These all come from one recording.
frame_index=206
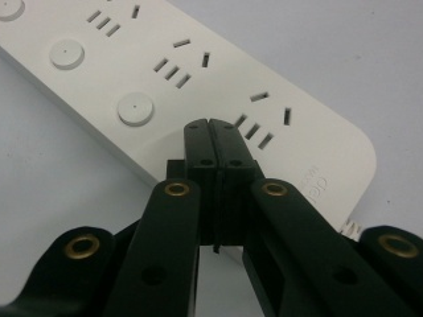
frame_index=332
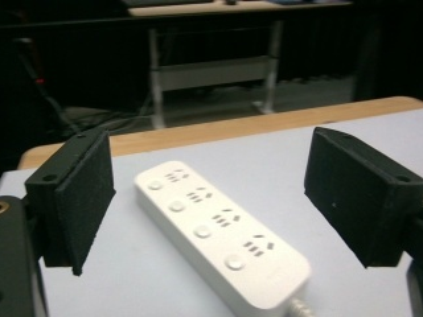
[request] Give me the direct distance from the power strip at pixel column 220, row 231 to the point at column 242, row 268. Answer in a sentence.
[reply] The point at column 242, row 268 lies at a distance from the power strip at pixel column 220, row 231 of about 43 millimeters.
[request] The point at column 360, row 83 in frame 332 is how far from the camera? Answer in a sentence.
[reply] The photo places the point at column 360, row 83 in frame 332 at a depth of 1740 millimeters.
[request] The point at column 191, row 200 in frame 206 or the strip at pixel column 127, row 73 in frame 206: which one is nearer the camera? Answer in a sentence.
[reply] Of the strip at pixel column 127, row 73 in frame 206 and the point at column 191, row 200 in frame 206, the one nearer the lens is the point at column 191, row 200 in frame 206.
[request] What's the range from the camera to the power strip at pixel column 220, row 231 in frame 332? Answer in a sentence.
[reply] The z-distance from the camera to the power strip at pixel column 220, row 231 in frame 332 is 274 millimeters.
